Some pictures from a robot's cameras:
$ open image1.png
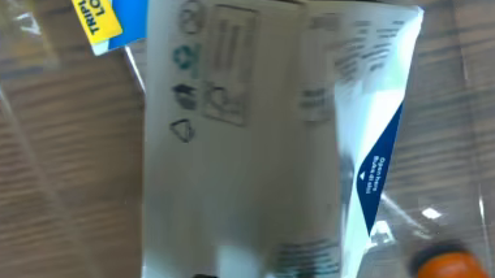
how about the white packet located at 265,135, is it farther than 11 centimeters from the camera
No
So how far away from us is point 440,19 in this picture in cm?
About 14.1 centimeters
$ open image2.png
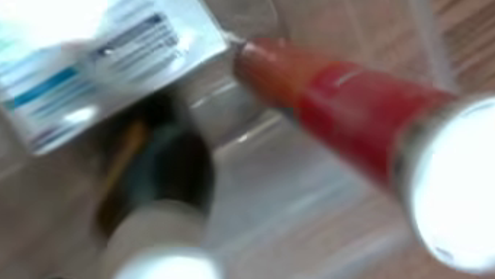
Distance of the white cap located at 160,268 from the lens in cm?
About 10.7 centimeters
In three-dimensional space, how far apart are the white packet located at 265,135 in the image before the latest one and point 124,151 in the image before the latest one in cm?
About 10.2 centimeters
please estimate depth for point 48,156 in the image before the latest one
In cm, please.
About 17.2 centimeters
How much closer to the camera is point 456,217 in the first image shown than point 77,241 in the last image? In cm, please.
6.1 centimeters
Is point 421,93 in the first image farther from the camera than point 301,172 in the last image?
No
